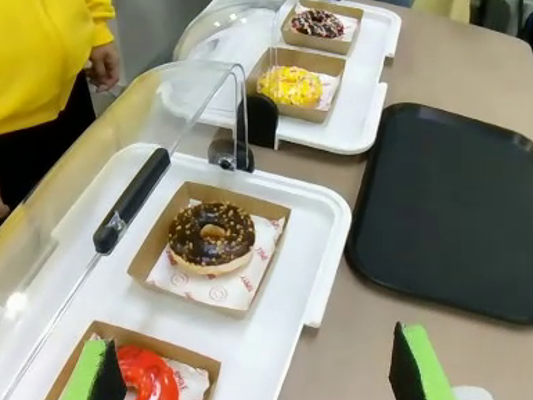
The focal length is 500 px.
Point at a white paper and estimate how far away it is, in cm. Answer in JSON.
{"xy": [231, 289], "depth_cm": 50.7}
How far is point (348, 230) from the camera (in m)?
0.535
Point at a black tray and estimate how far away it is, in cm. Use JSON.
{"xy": [453, 230], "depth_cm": 55.9}
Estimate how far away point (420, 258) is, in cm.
53.1
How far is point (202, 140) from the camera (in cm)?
67.4
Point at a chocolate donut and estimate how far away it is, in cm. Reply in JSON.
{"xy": [209, 234], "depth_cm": 52.8}
